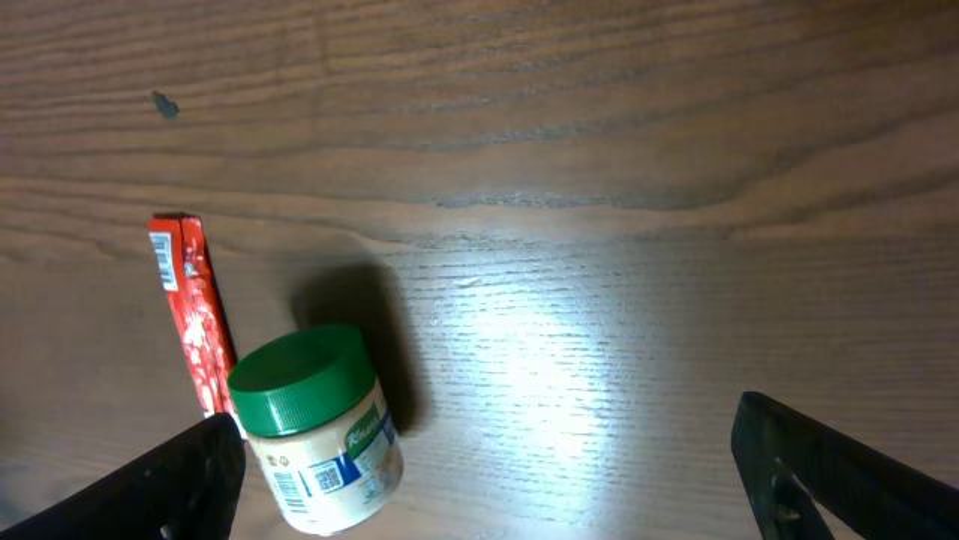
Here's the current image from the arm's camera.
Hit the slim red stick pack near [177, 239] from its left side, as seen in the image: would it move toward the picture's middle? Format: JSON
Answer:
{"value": "yes"}
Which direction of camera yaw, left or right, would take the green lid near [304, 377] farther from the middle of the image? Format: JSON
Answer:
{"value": "right"}
